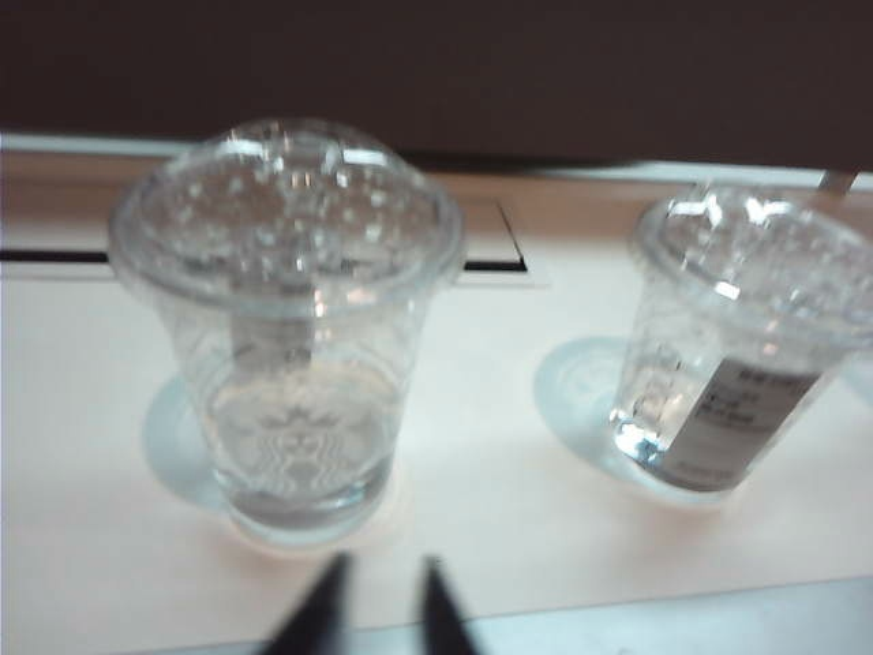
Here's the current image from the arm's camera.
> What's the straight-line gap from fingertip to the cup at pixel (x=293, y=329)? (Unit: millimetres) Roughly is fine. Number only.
74
